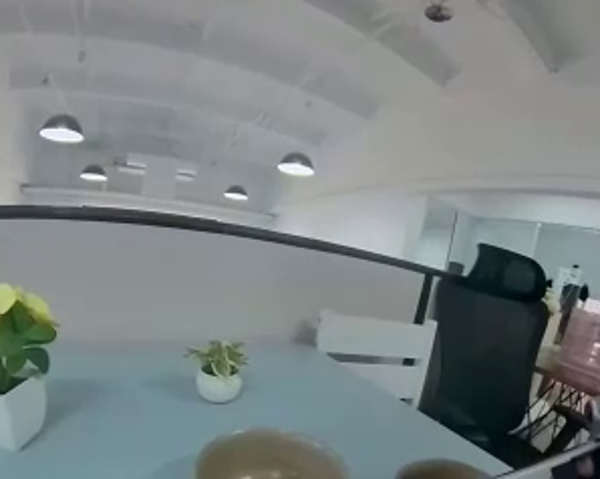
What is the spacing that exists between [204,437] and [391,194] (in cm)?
452.4

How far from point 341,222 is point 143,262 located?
15.963 ft

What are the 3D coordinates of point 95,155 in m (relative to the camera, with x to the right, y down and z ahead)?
(-3.498, -1.666, 5.067)

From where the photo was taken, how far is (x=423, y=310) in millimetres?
983

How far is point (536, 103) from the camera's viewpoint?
2.80 metres

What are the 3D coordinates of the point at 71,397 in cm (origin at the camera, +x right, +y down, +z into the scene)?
(-30.4, 17.8, 30.6)

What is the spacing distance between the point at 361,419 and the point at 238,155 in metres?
5.99

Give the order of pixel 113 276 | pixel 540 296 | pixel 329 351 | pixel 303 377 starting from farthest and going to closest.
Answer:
pixel 540 296, pixel 329 351, pixel 113 276, pixel 303 377

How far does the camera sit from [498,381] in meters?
0.89

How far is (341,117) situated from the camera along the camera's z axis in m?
4.87

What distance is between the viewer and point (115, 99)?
4317 millimetres

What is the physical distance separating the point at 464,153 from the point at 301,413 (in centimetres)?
391.2

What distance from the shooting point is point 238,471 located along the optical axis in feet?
0.65

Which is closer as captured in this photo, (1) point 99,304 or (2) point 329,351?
(1) point 99,304

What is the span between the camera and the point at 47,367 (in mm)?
239

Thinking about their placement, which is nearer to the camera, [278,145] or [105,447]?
[105,447]

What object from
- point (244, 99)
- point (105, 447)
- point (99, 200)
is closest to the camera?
point (105, 447)

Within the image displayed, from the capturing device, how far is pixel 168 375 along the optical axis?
1.393 ft

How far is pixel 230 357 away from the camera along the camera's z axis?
1.208 feet

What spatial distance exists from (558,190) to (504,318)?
99.52 inches

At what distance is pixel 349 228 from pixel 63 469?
5.12m

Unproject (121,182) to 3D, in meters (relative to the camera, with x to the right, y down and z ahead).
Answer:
(-3.154, -1.190, 5.344)

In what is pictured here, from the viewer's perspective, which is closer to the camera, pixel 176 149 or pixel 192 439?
pixel 192 439
